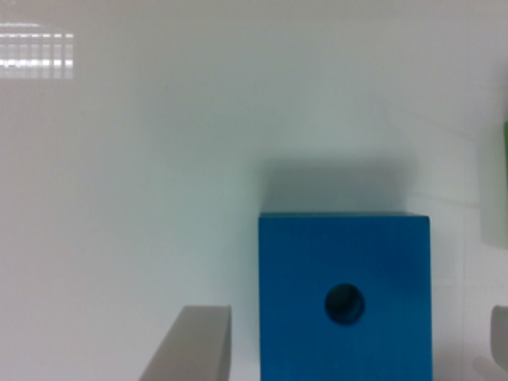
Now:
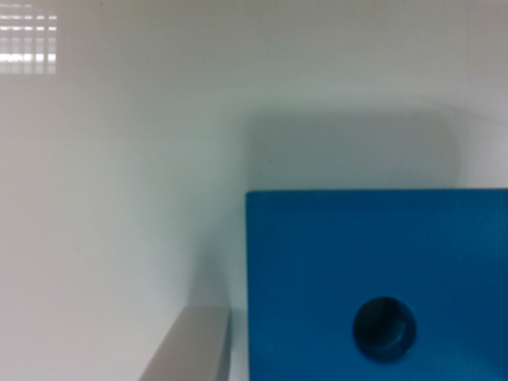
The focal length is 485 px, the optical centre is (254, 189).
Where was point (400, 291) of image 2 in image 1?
[355, 280]
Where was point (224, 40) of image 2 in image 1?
[244, 113]
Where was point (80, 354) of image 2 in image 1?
[147, 322]
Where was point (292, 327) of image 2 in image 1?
[287, 302]
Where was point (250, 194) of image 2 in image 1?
[260, 218]
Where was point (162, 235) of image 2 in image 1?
[202, 243]
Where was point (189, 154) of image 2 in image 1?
[220, 189]
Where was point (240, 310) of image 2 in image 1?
[253, 293]
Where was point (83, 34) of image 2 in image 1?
[150, 108]
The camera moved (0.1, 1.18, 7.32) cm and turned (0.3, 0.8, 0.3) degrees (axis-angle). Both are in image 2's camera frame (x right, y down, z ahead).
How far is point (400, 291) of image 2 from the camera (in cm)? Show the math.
Match in image 1: (355, 280)
Lens distortion: small
Without the rotation = (355, 280) rotated by (-0.3, -0.8, -0.3) degrees = (349, 282)
Disparity in x = 349 - 400 = -51 px
Pixels from centre = 349 - 254 = 95 px
Depth = (focal length * move right - pixels from centre * move ahead) / disparity = (485 * 0.1 - 95 * 7.32) / (-51) = (48.5 - 695.4) / (-51) = -646.9 / (-51) = 12.7 cm
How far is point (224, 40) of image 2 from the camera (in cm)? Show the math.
Match in image 1: (244, 113)
Lens distortion: small
Without the rotation = (244, 113) rotated by (-0.3, -0.8, -0.3) degrees = (237, 116)
Disparity in y = 116 - 40 = 76 px
Pixels from centre = 116 - 189 = -73 px
Depth = (focal length * move down - pixels from centre * move ahead) / disparity = (485 * 1.18 - (-73) * 7.32) / 76 = (572.3 - (-534.36)) / 76 = 1106.66 / 76 = 14.6 cm
